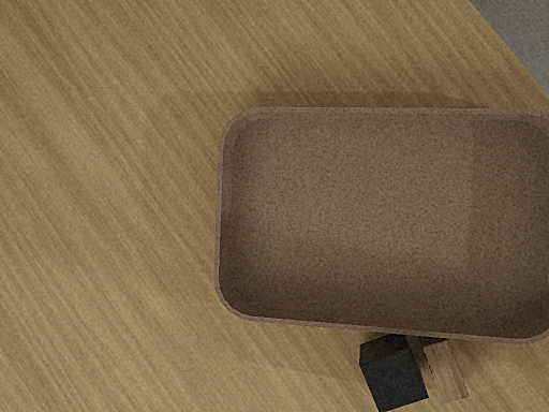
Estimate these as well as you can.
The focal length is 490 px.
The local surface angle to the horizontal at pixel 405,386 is 0 deg.
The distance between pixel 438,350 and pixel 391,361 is 43 mm.
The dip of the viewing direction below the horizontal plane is 80 deg.
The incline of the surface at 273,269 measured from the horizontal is 0 deg.
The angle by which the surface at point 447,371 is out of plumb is 90 deg.
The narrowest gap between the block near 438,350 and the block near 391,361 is 8 mm.
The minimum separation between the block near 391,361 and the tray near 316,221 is 4 mm.
